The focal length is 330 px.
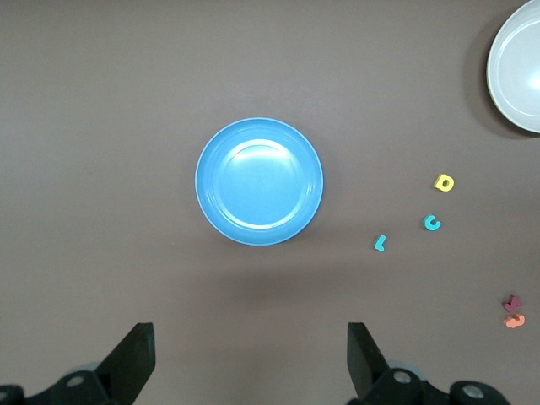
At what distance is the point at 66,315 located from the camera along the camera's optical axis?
0.566 meters

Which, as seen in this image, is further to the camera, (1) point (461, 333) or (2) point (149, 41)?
(1) point (461, 333)

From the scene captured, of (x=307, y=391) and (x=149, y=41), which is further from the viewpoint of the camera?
(x=307, y=391)

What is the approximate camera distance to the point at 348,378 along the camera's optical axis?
0.566 metres

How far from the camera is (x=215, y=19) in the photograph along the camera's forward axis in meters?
0.499

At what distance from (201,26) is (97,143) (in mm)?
249

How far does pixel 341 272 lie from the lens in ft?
1.784

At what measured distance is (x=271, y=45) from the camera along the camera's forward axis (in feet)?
1.648

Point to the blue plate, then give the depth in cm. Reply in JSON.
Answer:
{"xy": [260, 182], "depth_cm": 52.4}

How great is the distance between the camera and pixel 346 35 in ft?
1.632

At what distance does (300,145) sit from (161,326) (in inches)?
15.23

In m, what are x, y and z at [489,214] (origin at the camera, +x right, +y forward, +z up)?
(0.352, 0.526, -0.014)

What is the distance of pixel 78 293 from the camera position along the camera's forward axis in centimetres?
56.0

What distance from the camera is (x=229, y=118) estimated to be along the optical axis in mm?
518

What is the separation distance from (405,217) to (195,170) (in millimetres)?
349

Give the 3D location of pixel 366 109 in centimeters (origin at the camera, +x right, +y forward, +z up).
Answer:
(14.7, 51.1, 15.2)

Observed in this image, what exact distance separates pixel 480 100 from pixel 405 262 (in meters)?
0.280
